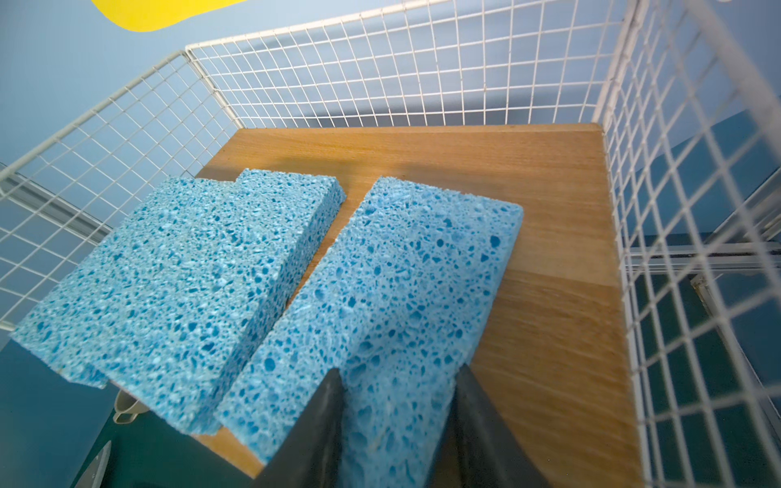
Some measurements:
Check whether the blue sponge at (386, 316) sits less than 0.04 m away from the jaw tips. yes
